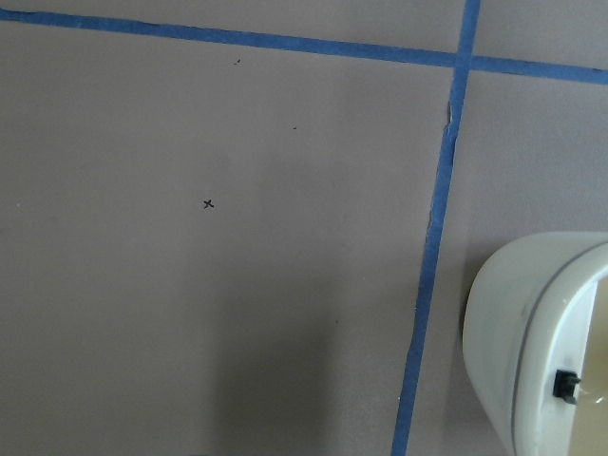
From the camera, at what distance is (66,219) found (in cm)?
34.4

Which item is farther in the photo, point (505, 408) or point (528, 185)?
point (528, 185)

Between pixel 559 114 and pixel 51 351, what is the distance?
0.417 metres

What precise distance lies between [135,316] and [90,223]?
8.0 cm

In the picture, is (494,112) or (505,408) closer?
(505,408)

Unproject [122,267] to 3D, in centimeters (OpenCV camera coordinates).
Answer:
(-14.2, 3.2, 34.0)

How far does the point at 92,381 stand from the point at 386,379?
228mm

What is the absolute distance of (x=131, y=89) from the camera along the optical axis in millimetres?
335

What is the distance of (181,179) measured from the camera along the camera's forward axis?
0.332m

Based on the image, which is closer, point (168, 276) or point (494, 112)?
point (494, 112)

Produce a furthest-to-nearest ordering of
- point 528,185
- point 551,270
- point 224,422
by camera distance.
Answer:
point 224,422 → point 528,185 → point 551,270

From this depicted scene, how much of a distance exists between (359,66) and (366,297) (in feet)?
0.548

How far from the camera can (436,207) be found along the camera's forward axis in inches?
12.27

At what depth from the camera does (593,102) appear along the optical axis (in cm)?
29.8

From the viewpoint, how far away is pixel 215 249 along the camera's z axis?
0.331 meters

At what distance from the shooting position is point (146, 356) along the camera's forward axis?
34.0cm

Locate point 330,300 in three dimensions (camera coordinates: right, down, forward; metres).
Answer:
(0.018, 0.055, 0.323)

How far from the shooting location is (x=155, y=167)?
1.097 ft

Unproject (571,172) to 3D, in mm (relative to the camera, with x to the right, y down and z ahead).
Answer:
(183, -37, 301)

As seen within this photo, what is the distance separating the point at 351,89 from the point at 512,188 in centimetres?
13.2

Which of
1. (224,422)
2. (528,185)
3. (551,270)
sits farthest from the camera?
(224,422)

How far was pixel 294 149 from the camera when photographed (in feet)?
1.056

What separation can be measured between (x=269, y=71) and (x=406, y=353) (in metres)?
0.228
